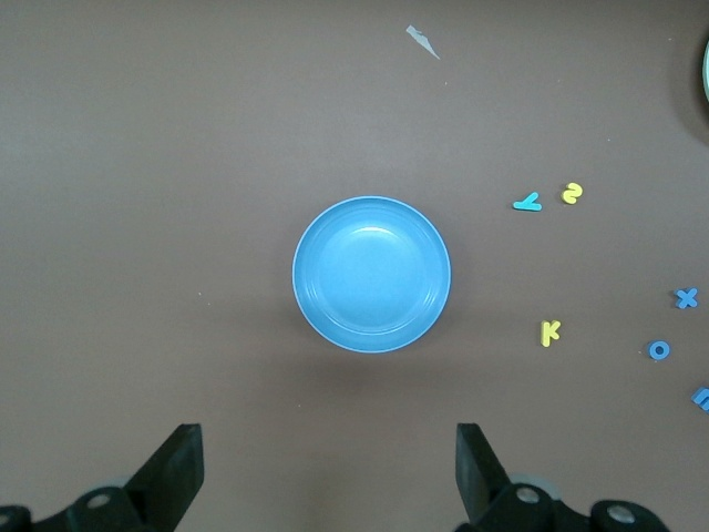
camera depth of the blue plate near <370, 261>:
55.1 centimetres
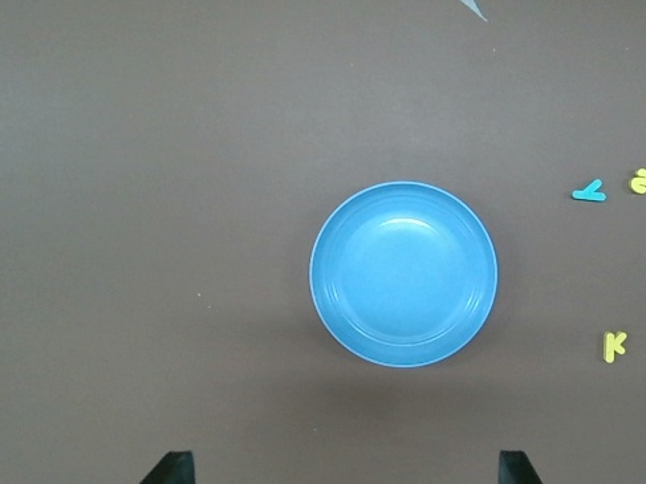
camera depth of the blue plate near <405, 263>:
55.7 centimetres
